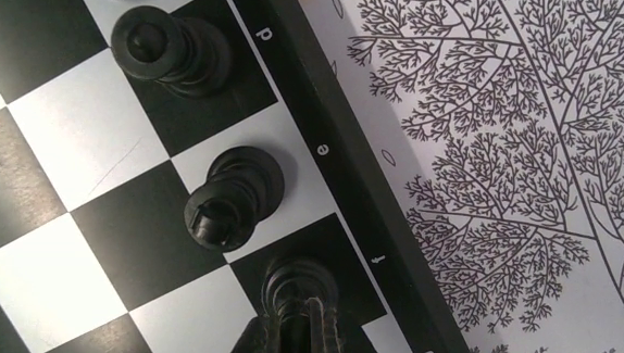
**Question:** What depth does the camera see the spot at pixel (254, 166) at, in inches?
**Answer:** About 4 inches.

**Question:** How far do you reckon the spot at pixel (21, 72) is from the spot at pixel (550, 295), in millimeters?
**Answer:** About 162 millimeters.

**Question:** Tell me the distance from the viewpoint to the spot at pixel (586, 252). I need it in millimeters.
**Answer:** About 141 millimeters.

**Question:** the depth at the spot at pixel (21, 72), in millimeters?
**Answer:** About 115 millimeters.

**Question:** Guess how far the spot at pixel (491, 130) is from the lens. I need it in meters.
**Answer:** About 0.14 meters.

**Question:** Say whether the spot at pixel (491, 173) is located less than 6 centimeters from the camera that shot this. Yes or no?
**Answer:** No.

